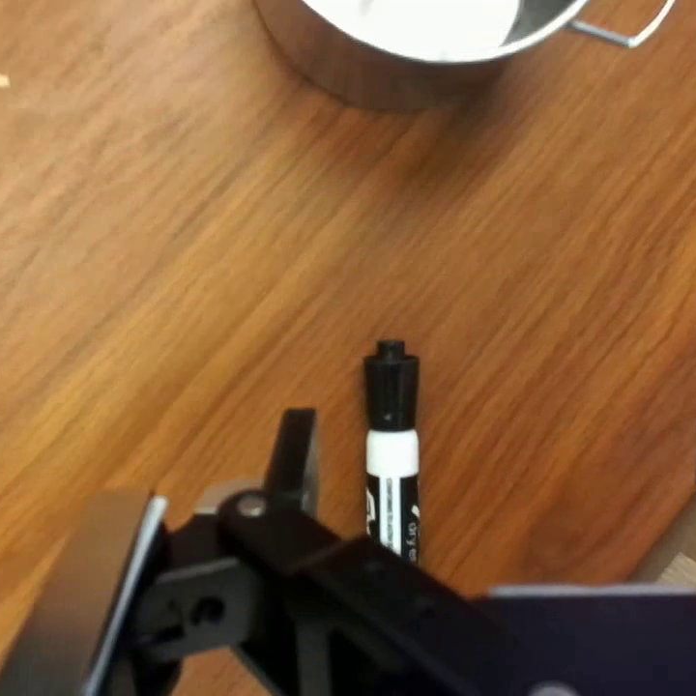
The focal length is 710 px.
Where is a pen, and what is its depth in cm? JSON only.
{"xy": [391, 368], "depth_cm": 22.2}
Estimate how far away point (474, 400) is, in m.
0.24
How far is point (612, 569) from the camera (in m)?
0.26
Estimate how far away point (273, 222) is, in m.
0.23
